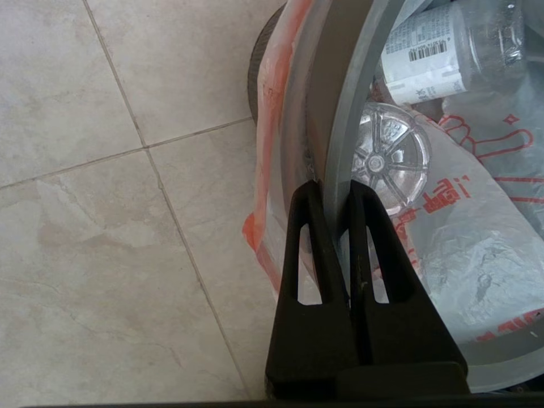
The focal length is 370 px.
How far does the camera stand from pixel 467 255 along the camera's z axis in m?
0.17

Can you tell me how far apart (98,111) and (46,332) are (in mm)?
261

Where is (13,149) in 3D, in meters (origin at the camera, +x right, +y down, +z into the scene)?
(-0.235, -0.050, 0.359)

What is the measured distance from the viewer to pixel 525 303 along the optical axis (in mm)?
168

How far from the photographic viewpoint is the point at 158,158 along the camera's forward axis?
1.245 feet

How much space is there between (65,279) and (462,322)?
395 mm

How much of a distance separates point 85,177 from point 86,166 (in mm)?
11

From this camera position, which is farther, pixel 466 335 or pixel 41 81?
pixel 41 81

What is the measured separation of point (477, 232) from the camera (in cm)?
16.9

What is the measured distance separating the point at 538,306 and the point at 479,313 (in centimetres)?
3.0

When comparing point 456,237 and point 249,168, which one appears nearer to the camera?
point 456,237

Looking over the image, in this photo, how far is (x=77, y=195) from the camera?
1.250 feet

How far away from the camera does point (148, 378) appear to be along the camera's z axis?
486 millimetres

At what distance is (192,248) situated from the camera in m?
0.42

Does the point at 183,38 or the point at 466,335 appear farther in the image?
the point at 183,38

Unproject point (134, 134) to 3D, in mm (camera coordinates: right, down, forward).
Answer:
(-131, -67, 368)

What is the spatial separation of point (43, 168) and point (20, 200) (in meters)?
0.04

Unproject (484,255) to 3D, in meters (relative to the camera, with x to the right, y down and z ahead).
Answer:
(0.102, 0.024, 0.167)

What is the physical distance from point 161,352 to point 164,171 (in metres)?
0.23

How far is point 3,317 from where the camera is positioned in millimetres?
420

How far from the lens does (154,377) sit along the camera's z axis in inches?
19.11
